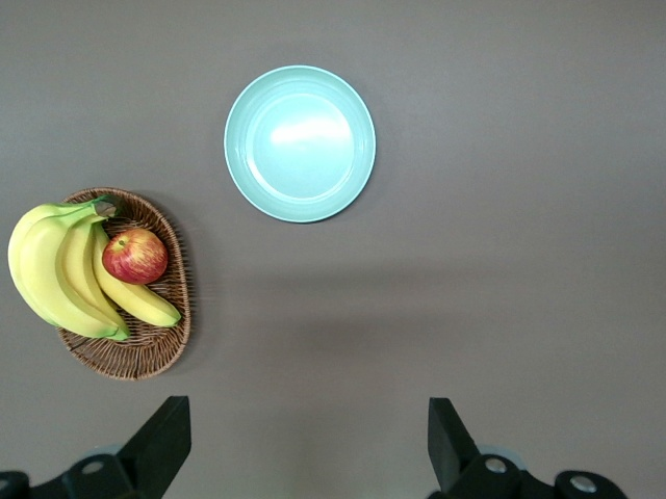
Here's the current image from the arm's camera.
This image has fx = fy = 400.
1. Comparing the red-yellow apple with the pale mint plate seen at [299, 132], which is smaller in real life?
the red-yellow apple
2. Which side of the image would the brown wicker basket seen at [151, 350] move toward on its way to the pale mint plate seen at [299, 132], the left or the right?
right
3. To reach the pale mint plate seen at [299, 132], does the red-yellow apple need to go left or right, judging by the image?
right
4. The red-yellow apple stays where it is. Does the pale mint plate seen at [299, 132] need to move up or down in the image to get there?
down
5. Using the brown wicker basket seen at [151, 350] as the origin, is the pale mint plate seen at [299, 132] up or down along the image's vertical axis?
up
